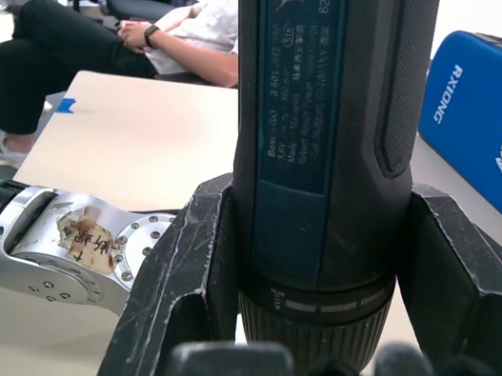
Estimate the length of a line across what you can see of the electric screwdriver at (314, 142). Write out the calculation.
Real size ≈ 3.2 cm
Endpoints: (238, 140), (412, 146)
Size in pixels = √((412 − 238)² + (146 − 140)²) = 174 px
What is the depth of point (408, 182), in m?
0.072
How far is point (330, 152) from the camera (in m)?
0.062
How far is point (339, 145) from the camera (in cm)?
6.1
